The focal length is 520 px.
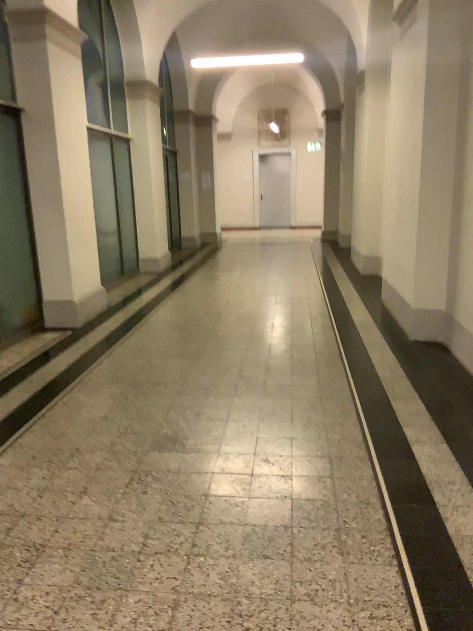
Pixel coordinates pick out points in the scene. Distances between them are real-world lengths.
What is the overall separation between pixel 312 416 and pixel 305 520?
1035 mm

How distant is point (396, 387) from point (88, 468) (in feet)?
7.01

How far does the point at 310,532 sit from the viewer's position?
217cm

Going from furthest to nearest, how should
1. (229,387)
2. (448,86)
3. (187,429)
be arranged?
(448,86) > (229,387) > (187,429)

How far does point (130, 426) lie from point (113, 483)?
0.62 m

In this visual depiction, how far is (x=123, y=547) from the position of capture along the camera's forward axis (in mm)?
2123

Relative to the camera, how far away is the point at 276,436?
3.01 meters

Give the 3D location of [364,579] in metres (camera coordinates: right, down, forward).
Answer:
(0.47, 0.99, 1.91)

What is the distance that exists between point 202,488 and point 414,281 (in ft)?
10.1

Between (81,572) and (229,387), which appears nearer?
(81,572)

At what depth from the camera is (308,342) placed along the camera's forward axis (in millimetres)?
4688

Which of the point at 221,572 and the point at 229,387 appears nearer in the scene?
the point at 221,572

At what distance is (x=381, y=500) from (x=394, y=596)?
561mm

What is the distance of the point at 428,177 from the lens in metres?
4.50

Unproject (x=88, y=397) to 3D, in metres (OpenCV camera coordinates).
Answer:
(-1.03, 0.62, 3.64)

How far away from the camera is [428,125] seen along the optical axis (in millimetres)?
4363

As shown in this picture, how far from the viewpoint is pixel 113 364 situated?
4281 mm

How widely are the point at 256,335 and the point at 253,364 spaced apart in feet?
2.61

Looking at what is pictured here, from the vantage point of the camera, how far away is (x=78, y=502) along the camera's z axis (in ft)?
7.96

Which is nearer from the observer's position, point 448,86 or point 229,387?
point 229,387

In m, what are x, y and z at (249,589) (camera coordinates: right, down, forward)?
(0.05, 1.01, 1.88)

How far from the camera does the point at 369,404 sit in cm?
339

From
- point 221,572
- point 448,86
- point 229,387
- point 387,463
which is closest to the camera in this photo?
point 221,572
